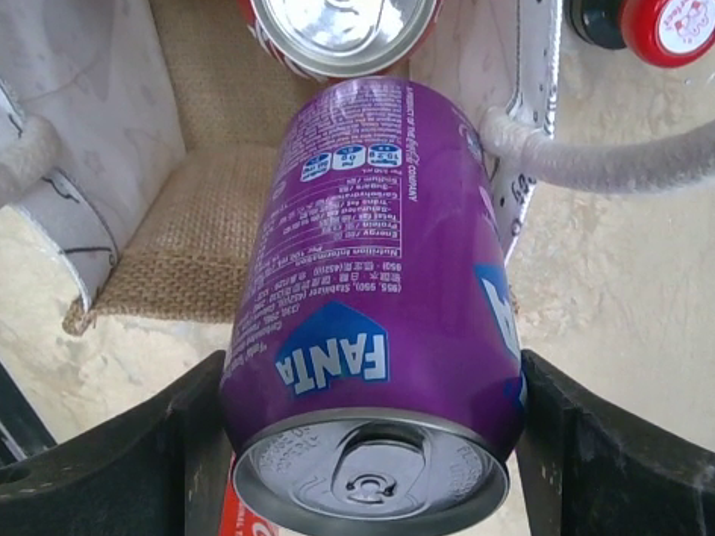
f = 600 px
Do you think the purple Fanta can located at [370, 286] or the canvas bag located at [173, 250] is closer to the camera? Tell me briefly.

Should be the purple Fanta can.

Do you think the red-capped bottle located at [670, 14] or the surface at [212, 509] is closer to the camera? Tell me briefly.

Should be the surface at [212, 509].

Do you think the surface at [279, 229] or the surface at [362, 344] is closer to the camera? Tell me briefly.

Should be the surface at [362, 344].

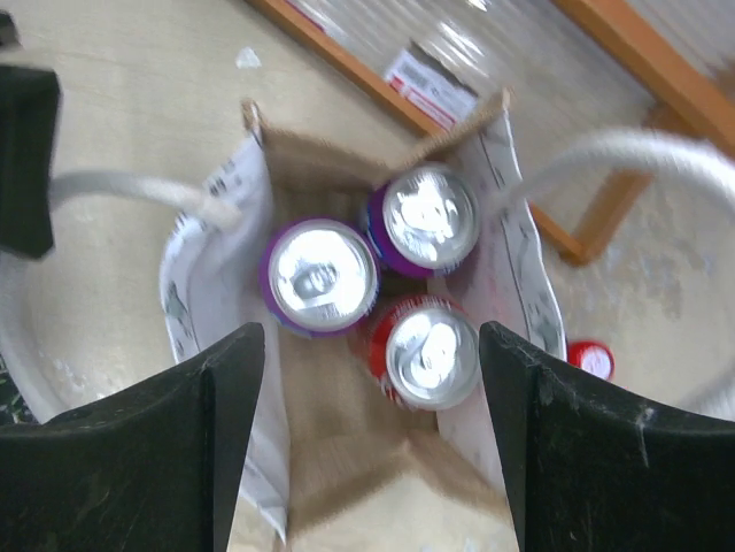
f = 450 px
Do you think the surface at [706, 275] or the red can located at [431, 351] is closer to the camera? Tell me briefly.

Should be the red can located at [431, 351].

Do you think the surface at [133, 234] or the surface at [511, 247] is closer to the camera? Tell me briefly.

Should be the surface at [511, 247].

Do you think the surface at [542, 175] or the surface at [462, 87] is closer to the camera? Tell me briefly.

Should be the surface at [542, 175].

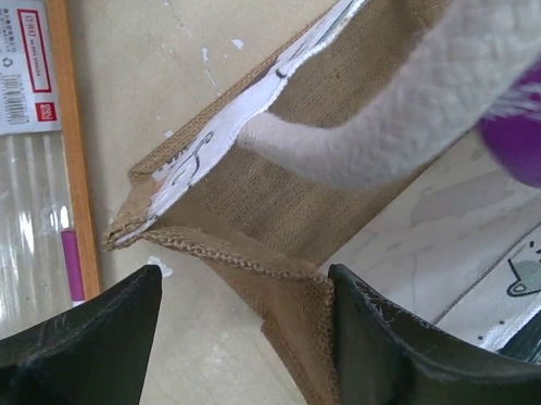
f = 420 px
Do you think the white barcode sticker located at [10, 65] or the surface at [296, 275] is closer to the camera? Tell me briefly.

Should be the surface at [296, 275].

